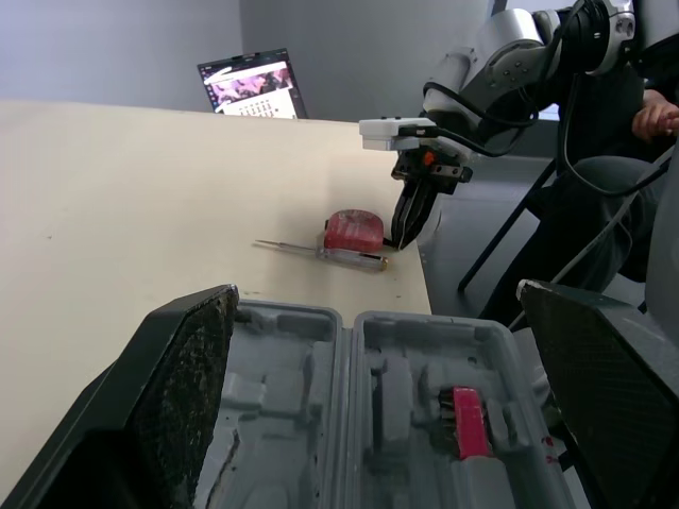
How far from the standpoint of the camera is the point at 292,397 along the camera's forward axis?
261 mm

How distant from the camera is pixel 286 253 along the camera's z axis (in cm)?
40.5

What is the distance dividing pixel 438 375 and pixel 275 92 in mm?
968

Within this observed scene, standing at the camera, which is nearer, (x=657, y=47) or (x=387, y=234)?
(x=657, y=47)

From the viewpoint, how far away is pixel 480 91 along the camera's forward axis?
33.9 cm

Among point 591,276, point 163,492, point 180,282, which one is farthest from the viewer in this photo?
point 591,276

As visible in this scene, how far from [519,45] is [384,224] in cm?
20.1

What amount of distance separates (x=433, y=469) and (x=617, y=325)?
0.196m

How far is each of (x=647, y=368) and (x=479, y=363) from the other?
243mm

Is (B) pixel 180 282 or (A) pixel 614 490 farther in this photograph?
(B) pixel 180 282

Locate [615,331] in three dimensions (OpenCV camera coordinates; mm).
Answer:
(46, 13, 68)

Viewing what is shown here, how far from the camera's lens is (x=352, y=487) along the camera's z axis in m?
0.215

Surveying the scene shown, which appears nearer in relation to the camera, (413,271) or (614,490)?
(614,490)

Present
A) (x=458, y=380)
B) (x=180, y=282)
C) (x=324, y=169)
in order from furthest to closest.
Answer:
(x=324, y=169)
(x=180, y=282)
(x=458, y=380)

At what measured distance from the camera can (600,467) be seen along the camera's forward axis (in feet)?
0.239

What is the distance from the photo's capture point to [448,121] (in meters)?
0.363

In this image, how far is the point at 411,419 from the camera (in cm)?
25.6

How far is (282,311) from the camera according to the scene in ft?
1.046

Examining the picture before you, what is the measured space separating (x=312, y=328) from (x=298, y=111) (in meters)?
0.948

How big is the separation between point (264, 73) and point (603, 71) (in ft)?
2.895

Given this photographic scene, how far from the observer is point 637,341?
65 mm

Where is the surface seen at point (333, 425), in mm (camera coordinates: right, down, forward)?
(-3, 99, 243)

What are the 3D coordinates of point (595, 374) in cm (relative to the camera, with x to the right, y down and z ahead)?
(4.5, 2.1, 7.4)
